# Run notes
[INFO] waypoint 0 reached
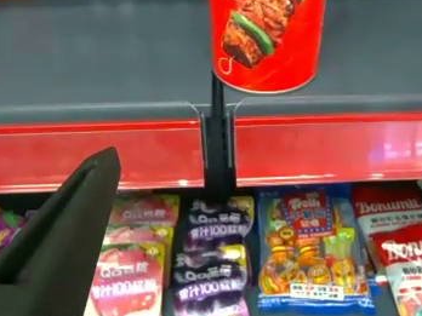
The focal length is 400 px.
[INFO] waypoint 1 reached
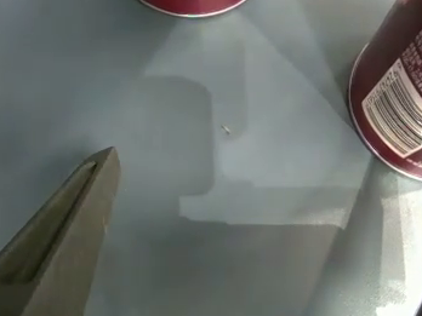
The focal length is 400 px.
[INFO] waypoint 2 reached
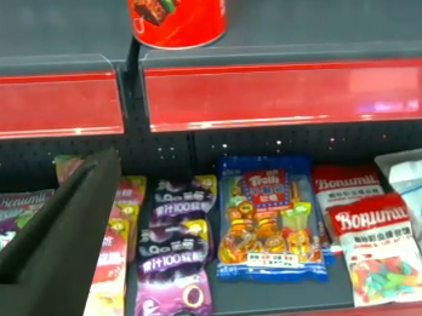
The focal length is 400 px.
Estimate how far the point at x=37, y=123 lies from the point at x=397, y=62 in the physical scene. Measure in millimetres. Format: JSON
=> {"estimate_mm": 234}
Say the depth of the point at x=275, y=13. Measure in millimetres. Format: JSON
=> {"estimate_mm": 295}
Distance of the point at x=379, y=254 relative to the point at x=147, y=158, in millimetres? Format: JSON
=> {"estimate_mm": 420}
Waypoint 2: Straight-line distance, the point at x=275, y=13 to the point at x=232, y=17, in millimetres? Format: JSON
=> {"estimate_mm": 33}
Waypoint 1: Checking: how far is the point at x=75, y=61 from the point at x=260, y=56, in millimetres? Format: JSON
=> {"estimate_mm": 76}
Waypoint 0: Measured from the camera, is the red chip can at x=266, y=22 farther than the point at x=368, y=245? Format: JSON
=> {"estimate": false}
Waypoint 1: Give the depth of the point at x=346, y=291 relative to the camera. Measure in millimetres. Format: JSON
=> {"estimate_mm": 133}
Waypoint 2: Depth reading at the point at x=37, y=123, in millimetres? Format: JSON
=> {"estimate_mm": 265}
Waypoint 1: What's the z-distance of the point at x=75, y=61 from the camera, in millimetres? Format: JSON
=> {"estimate_mm": 170}
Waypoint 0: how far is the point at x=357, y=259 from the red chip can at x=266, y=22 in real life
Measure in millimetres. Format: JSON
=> {"estimate_mm": 455}
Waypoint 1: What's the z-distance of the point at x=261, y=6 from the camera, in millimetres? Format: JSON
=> {"estimate_mm": 166}
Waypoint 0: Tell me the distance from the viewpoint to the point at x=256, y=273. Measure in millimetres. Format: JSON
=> {"estimate_mm": 573}
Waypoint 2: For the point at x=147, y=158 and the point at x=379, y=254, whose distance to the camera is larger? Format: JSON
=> {"estimate": "point at x=147, y=158"}
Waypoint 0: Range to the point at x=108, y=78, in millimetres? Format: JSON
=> {"estimate_mm": 245}
